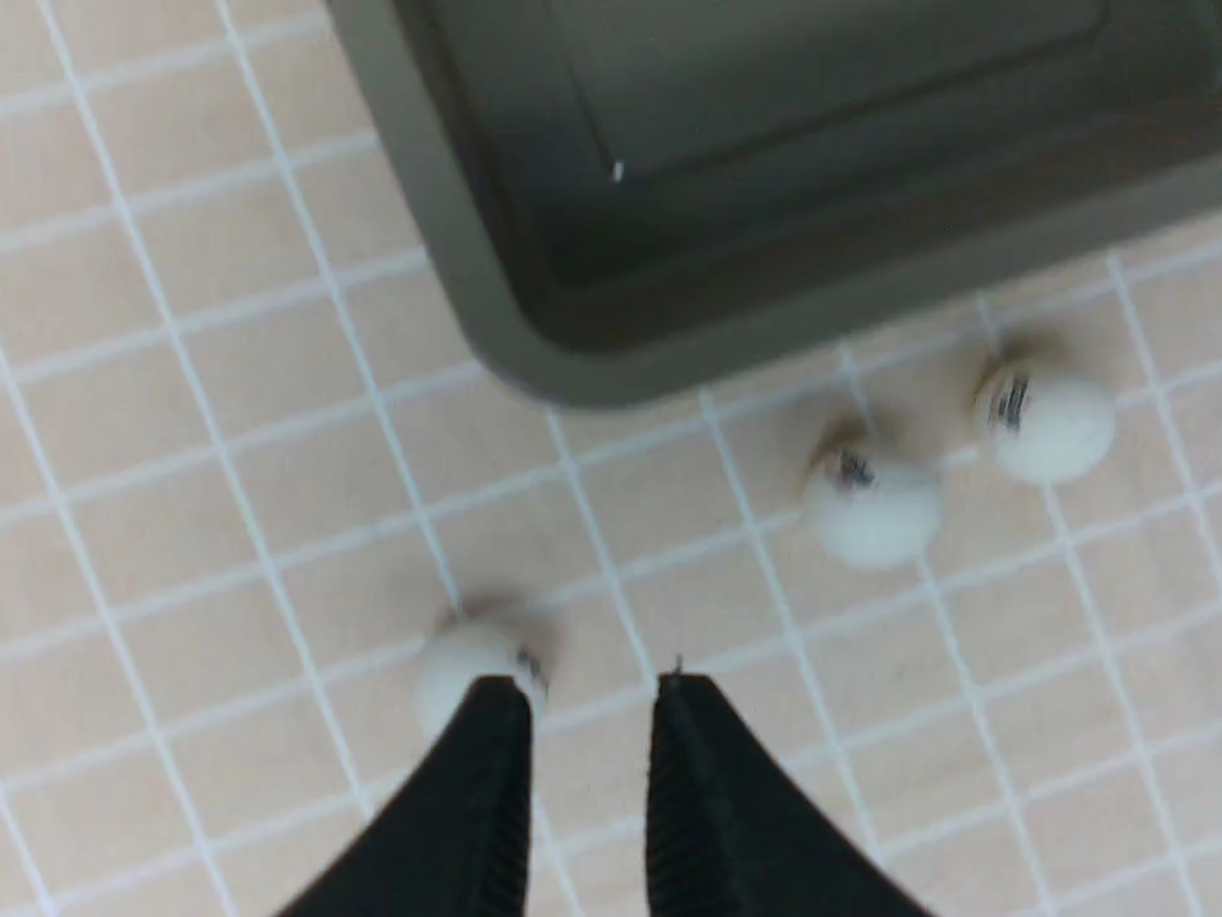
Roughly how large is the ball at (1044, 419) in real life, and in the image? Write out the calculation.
Actual size ~ 3.5 cm
Endpoints: (1024, 480), (1062, 366)
Apparent size = sqrt((1062 - 1024)**2 + (480 - 366)**2) = 120 px
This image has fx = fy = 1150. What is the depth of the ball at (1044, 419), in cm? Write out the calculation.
Depth = focal length * actual size / apparent size = 1150 * 3.5 / 120 = 33.5 cm
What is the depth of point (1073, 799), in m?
0.368
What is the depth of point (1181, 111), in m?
0.375
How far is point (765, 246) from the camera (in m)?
0.354
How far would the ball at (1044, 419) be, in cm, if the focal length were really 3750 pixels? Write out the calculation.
Depth = focal length * actual size / apparent size = 3750 * 3.5 / 120 = 109.4 cm
